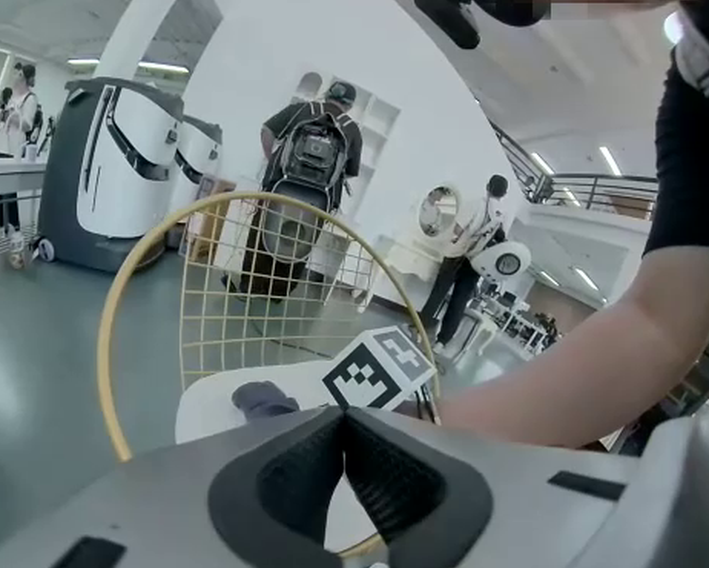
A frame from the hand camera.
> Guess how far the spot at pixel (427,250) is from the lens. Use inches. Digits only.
98.2
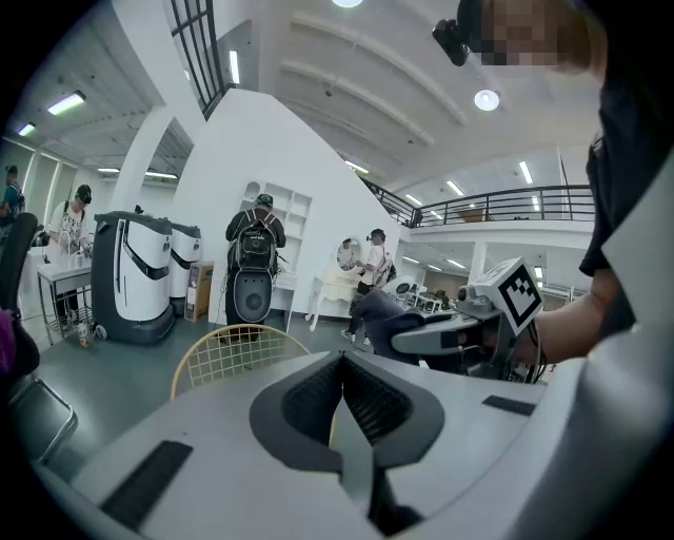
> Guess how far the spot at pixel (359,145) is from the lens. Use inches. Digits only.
147.7
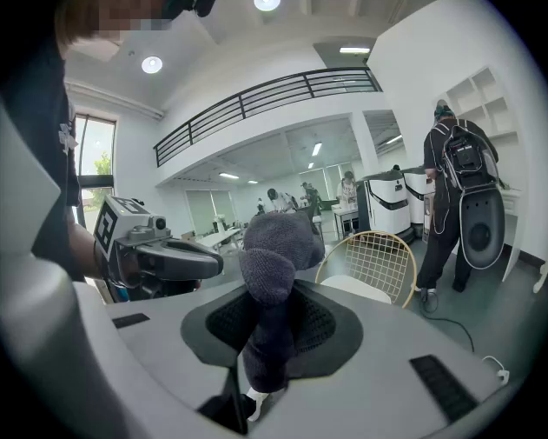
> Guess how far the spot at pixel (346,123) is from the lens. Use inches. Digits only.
105.8
